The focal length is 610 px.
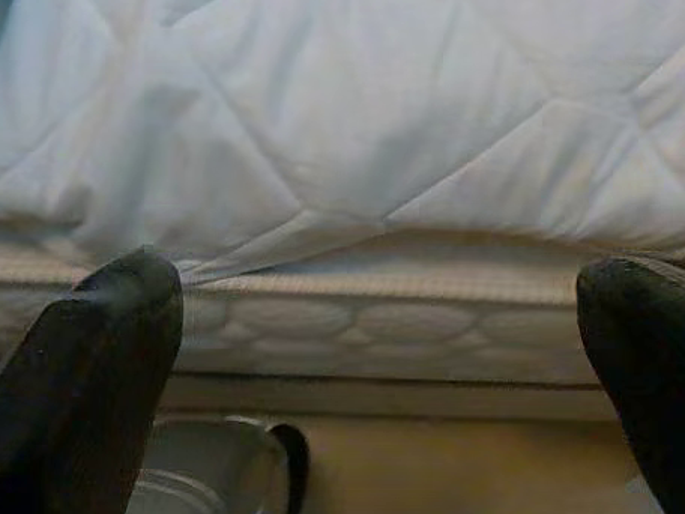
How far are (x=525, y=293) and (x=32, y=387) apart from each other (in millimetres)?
280

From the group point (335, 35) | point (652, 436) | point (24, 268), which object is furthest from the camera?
point (24, 268)

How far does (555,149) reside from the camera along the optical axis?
24.9 centimetres

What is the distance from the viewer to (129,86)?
9.41 inches

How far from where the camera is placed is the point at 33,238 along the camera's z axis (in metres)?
0.28

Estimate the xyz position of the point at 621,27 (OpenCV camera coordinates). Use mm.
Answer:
(113, -93, 241)

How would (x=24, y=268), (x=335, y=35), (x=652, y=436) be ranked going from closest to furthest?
(x=652, y=436)
(x=335, y=35)
(x=24, y=268)

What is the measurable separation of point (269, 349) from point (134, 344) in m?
0.32

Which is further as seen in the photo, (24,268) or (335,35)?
(24,268)

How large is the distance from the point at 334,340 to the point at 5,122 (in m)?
0.21

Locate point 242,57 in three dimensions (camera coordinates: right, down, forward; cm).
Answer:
(-4.0, -8.0, 23.9)

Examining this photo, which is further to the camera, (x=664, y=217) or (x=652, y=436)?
(x=664, y=217)

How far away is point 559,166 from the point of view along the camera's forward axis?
0.828 feet

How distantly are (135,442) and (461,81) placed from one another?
0.20m

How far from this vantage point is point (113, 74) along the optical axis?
0.24 m

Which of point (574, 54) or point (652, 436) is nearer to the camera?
point (652, 436)

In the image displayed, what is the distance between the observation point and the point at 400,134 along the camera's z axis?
24.6 cm

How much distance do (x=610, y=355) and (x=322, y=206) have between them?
0.18m

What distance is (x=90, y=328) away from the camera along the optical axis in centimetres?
7.0

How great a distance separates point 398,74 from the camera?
0.790ft

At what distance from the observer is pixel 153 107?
0.24m

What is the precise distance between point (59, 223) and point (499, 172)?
19.4 cm

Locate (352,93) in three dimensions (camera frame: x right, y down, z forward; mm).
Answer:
(4, -65, 241)
